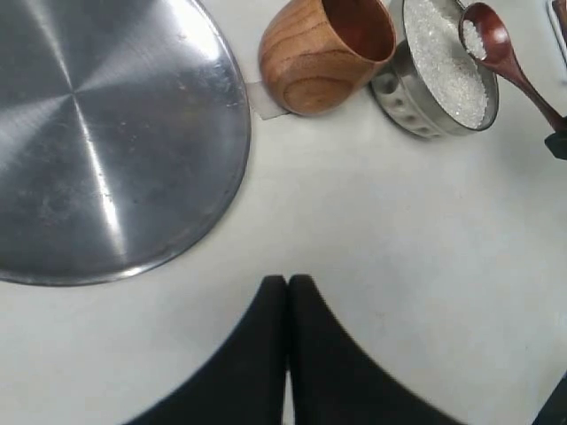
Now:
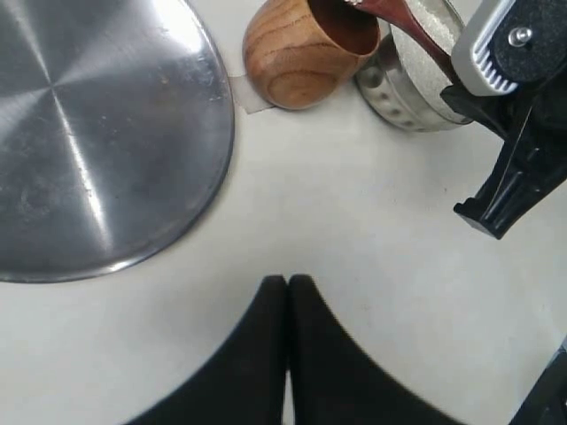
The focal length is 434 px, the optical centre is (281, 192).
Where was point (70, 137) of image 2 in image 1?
[90, 143]
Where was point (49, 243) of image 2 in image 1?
[69, 246]
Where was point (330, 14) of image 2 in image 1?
[346, 21]
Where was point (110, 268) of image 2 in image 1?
[127, 273]
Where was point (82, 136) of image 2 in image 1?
[102, 142]
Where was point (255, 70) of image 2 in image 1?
[271, 77]
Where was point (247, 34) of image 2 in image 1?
[263, 41]
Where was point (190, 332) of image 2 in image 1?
[205, 337]
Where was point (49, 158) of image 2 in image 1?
[70, 164]
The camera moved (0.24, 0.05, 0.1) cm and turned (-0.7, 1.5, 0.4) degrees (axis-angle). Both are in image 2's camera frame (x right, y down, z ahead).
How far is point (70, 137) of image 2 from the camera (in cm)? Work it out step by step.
Match in image 1: (90, 143)
Lens distortion: small
Corrected for the turn = (90, 143) rotated by (0.7, -1.5, -0.4) degrees = (76, 138)
Parallax in x = 76 - 70 = 6 px, too small to triangulate
Depth by eye ≈ 22.2 cm
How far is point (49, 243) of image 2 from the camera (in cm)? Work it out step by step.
Match in image 1: (69, 246)
Lens distortion: small
Corrected for the turn = (69, 246) rotated by (0.7, -1.5, -0.4) degrees = (55, 243)
Parallax in x = 55 - 49 = 6 px, too small to triangulate
Depth by eye ≈ 20.1 cm
